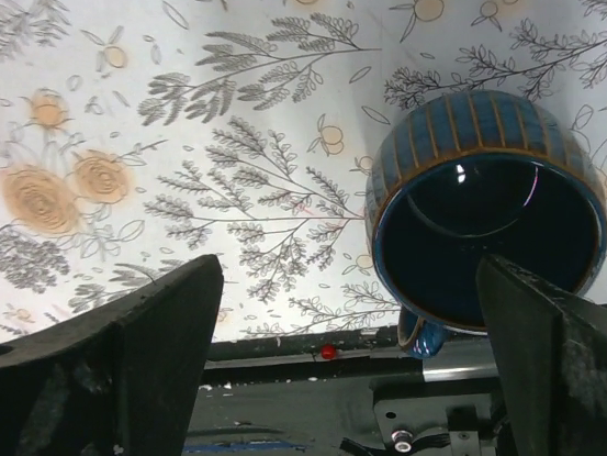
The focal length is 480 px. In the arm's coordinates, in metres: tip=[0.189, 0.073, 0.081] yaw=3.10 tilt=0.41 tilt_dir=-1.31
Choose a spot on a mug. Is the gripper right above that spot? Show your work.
Mug: pixel (484, 187)
Where the gripper would land: (372, 168)
Offset right in the image ≈ 0.049 m
Offset up in the image ≈ -0.005 m
Image right, in the arm's axes = (cos(yaw), sin(yaw)) = (cos(3.10), sin(3.10)) = (-0.999, 0.042)
Image up, in the arm's axes = (-sin(yaw), cos(yaw)) = (-0.042, -0.999)
Move = offset right × image right + offset up × image up = 0.049 × (-0.999, 0.042) + (-0.005) × (-0.042, -0.999) = (-0.049, 0.007) m
Target = tip + move = (0.189, 0.073) + (-0.049, 0.007) = (0.140, 0.080) m
Distance to move = √((-0.049)² + 0.007²) = 0.049 m
Lined up (within 0.02 m)? 0.049 ≥ 0.02, so no
